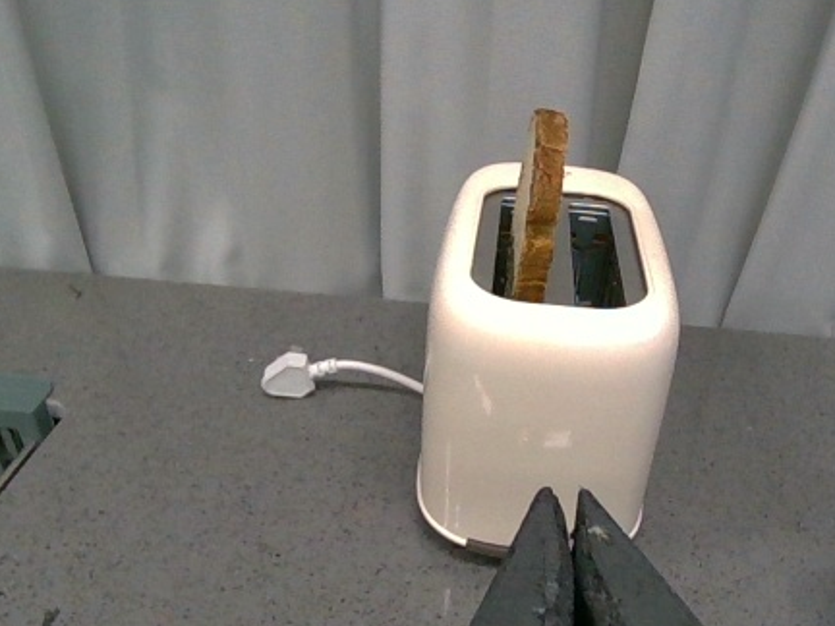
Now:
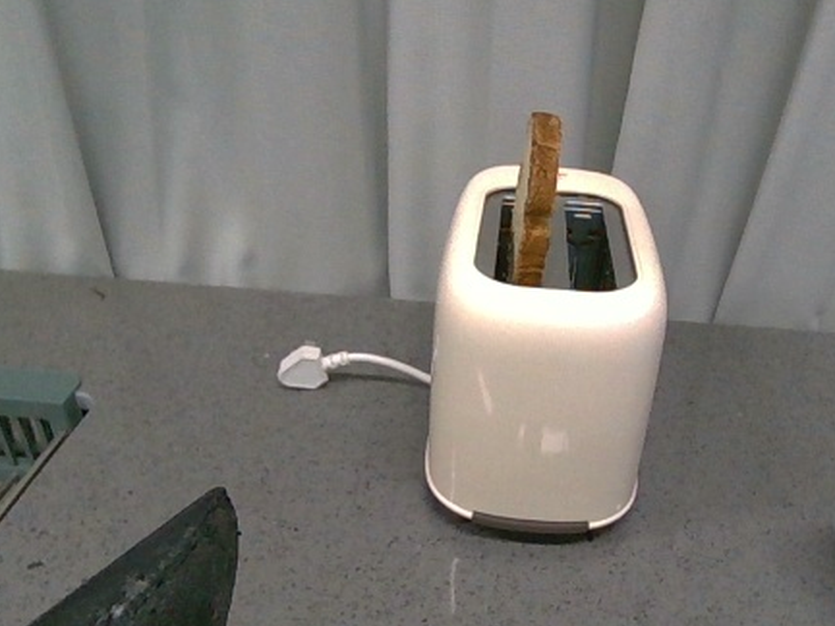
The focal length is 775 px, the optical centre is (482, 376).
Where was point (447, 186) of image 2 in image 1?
[443, 182]
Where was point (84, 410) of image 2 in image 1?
[55, 419]
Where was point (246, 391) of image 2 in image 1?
[228, 399]
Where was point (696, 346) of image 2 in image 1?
[704, 353]
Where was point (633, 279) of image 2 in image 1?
[642, 293]
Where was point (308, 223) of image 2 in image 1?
[296, 219]
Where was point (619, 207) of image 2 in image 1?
[627, 210]
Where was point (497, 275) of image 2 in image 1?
[496, 284]
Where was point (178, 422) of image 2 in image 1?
[155, 433]
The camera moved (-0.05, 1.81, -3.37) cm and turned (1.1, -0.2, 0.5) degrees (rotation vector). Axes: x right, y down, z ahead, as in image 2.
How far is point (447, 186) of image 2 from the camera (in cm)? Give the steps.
Match in image 1: (443, 182)
Lens distortion: small
With the camera's turn undone = (443, 182) rotated by (-1.1, 0.2, -0.5) degrees = (444, 198)
Disparity in y = 198 - 186 = 12 px
Pixels from centre = 198 - 376 = -178 px
Depth = (focal length · move down - pixels from centre · move ahead) / disparity = (775 · 1.81 - (-178) · (-3.37)) / 12 = (1402.75 - 599.86) / 12 = 802.89 / 12 = 66.9 cm
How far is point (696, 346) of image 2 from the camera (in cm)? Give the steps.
Match in image 1: (704, 353)
Lens distortion: small
With the camera's turn undone = (704, 353) rotated by (-1.1, 0.2, -0.5) degrees = (707, 366)
Disparity in y = 366 - 346 = 20 px
Pixels from centre = 366 - 376 = -10 px
Depth = (focal length · move down - pixels from centre · move ahead) / disparity = (775 · 1.81 - (-10) · (-3.37)) / 20 = (1402.75 - 33.7) / 20 = 1369.05 / 20 = 68.5 cm
